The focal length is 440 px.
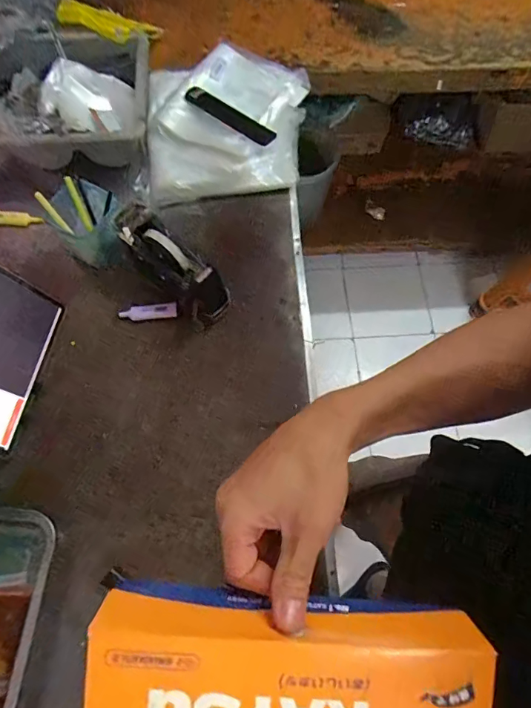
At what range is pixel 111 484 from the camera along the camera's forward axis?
2.052 feet

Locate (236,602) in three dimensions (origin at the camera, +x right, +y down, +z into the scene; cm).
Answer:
(-1.8, 15.4, 27.3)

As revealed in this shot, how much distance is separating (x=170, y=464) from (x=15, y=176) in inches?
23.08

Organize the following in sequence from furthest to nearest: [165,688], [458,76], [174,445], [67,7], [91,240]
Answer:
[458,76] > [67,7] > [91,240] > [174,445] > [165,688]

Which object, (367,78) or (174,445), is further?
(367,78)

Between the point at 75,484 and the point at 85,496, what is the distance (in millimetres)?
23

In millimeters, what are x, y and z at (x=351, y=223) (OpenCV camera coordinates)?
(314, -474, 1596)

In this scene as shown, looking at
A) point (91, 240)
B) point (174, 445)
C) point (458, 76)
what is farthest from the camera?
point (458, 76)

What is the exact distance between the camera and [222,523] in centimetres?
27.9

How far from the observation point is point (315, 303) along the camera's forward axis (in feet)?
5.830

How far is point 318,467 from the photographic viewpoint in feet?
0.914

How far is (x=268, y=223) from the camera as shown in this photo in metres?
0.822

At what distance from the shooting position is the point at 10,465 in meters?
0.616

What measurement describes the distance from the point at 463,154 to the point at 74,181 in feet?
5.128

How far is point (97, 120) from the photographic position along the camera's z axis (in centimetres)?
81.0

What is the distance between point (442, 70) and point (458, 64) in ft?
0.112

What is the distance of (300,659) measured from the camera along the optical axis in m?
0.233

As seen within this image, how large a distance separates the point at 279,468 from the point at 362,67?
40.79 inches

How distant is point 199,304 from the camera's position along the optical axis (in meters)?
0.720

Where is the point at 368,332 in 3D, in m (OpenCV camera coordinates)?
(0.377, -0.080, 1.597)

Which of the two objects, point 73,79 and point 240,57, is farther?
point 240,57

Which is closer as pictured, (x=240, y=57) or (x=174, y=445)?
(x=174, y=445)

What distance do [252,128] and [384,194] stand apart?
3.642ft
